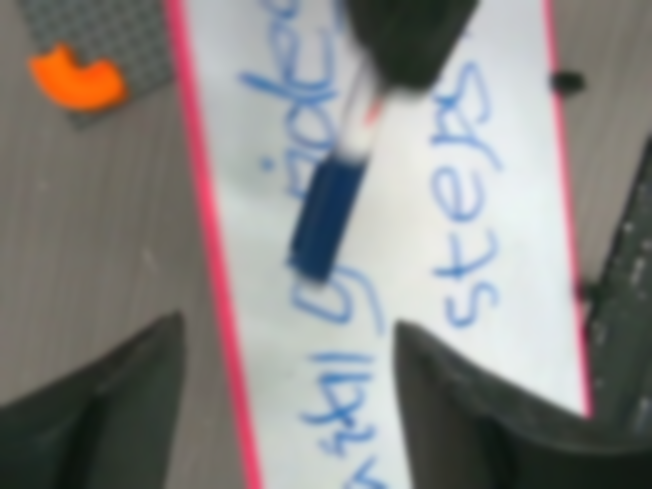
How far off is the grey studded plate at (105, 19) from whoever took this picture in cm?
47.3
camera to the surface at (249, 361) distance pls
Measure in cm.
25.1
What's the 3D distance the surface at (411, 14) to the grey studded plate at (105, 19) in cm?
43.8
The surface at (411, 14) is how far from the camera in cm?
11.7
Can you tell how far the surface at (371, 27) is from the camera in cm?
11.7
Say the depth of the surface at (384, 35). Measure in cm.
11.8
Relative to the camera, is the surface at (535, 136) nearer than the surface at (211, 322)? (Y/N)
Y
